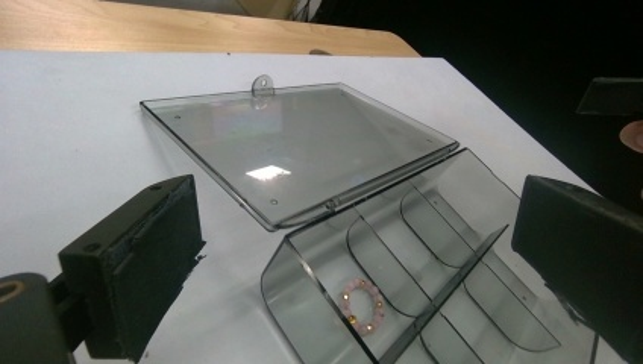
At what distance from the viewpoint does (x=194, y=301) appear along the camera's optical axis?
139 mm

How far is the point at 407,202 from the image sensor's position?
0.780ft

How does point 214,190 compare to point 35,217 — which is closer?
point 35,217

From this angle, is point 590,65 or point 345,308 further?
point 590,65

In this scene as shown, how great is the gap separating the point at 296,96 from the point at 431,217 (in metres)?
0.142

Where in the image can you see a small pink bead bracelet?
[361, 304]

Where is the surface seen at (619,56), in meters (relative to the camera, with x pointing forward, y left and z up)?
(0.736, -0.670, 0.282)

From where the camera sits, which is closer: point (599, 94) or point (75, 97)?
point (75, 97)

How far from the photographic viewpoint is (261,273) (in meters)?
0.145

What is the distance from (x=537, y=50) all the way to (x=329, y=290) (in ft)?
3.146

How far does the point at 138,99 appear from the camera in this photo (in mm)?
199

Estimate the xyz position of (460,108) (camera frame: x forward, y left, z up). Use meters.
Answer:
(0.424, -0.179, 0.095)

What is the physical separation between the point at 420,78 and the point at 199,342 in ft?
1.329

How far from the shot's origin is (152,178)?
0.168m

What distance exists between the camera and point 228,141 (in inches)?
7.27

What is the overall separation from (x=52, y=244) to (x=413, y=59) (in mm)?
457

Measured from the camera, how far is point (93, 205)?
146 mm

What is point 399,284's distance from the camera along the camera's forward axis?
193 mm
